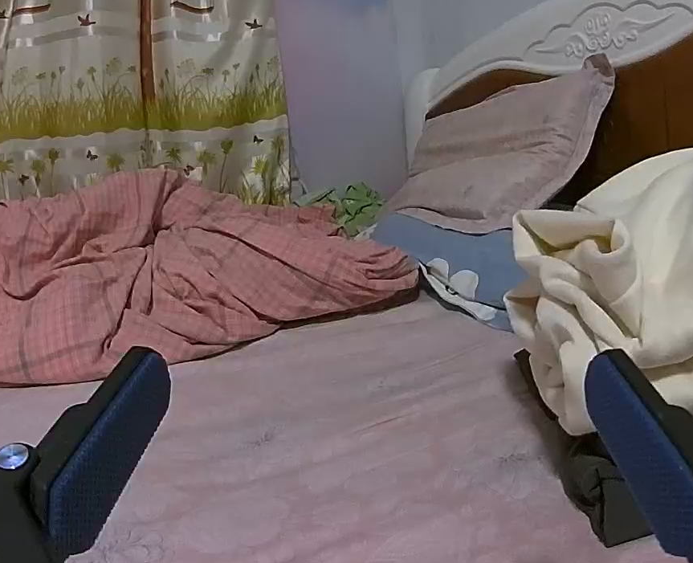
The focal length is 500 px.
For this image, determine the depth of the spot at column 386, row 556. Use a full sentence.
The spot at column 386, row 556 is at a depth of 0.229 m.

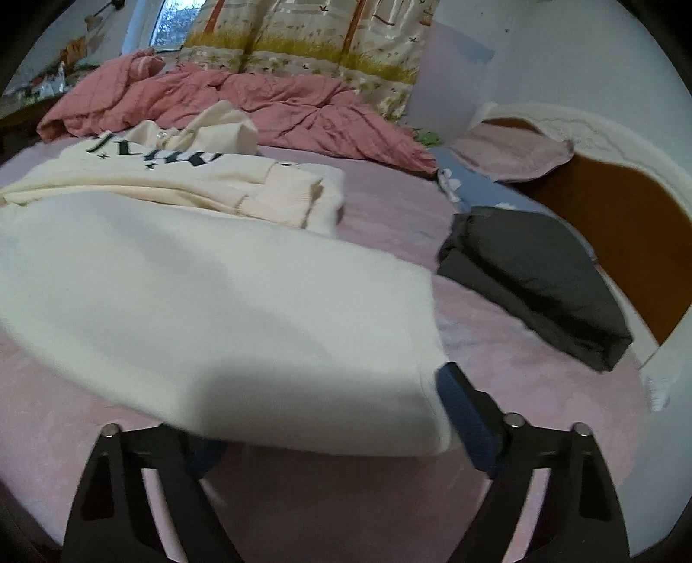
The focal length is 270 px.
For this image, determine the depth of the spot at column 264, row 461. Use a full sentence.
The spot at column 264, row 461 is at a depth of 0.094 m.

